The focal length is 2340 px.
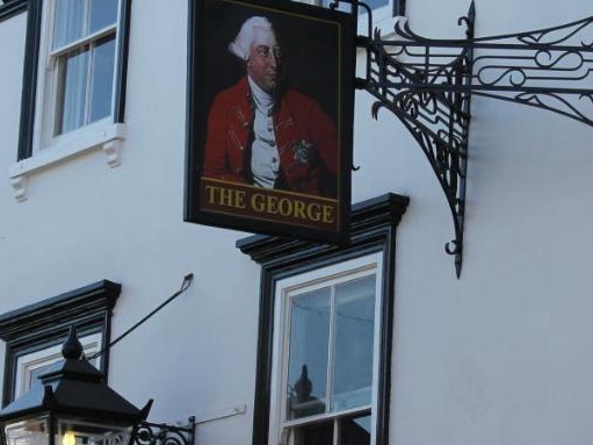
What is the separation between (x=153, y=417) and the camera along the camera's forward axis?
1593 centimetres

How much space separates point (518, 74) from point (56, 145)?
506cm

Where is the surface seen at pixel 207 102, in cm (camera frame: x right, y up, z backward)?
(-48, 64, -1257)

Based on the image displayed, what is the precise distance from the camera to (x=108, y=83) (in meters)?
17.3

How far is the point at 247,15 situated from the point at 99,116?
187 inches

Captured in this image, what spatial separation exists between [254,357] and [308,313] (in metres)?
0.51

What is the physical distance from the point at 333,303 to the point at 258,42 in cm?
242

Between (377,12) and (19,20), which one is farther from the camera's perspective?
(19,20)

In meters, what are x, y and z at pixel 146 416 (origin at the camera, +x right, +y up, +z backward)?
(-1.00, -1.30, -15.68)

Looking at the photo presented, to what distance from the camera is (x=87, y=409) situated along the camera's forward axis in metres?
14.9

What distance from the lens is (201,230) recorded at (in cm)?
1593

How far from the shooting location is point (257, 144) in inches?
499

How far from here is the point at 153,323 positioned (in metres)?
16.2

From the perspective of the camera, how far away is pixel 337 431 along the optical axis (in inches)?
567

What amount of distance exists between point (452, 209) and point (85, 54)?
16.3 ft

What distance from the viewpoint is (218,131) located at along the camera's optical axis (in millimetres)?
12578

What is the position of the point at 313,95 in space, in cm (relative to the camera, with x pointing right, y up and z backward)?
(10, 70, -1297)

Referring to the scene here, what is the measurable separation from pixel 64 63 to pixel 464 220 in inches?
206

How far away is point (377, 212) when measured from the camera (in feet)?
46.7

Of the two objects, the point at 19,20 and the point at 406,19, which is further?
the point at 19,20
